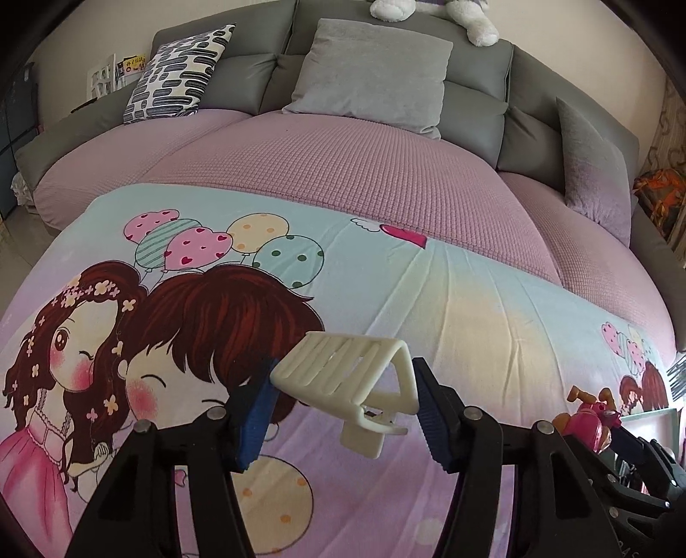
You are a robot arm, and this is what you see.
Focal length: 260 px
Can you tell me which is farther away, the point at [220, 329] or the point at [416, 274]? It would be the point at [416, 274].
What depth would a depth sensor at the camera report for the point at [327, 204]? 29.9 centimetres, roughly.
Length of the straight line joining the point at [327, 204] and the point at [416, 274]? About 14.3 centimetres, straight-line.
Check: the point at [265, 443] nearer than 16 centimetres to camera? Yes.
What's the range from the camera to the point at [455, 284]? Its depth is about 22.3 centimetres.
